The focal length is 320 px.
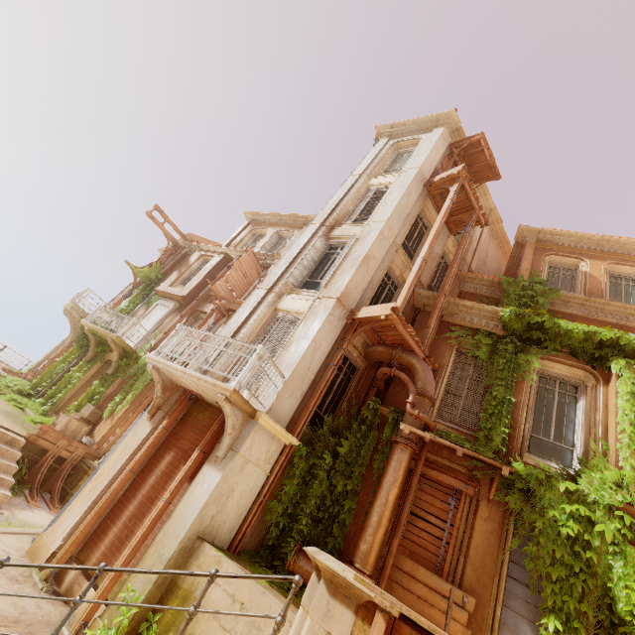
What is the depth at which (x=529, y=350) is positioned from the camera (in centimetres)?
952

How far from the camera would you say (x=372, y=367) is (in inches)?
403

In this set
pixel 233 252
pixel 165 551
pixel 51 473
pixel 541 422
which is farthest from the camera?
pixel 233 252

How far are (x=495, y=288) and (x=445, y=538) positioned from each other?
415 inches

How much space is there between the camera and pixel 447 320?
10.8 meters

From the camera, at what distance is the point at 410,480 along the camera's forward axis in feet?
26.1

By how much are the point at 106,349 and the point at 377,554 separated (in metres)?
16.4

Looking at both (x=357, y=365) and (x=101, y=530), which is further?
(x=357, y=365)

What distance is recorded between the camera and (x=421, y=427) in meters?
7.96

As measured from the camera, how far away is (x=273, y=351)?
9047mm

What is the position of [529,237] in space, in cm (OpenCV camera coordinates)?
(1032, -389, 1547)

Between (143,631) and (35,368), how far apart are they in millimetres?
21311

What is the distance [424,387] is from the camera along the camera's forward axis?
8.46 metres

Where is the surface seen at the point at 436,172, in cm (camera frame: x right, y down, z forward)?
(520, -637, 1391)

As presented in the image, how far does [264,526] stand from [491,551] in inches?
193

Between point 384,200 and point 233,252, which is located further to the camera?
point 233,252

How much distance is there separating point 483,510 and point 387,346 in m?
4.54

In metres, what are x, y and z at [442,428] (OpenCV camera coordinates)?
(3.49, 3.10, 8.89)

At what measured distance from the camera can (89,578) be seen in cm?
683

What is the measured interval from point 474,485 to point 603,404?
4177mm

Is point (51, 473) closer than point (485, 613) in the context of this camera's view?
No

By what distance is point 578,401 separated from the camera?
8797 millimetres

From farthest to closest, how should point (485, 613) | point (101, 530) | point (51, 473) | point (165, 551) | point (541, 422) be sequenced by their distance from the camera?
point (51, 473) → point (541, 422) → point (101, 530) → point (485, 613) → point (165, 551)
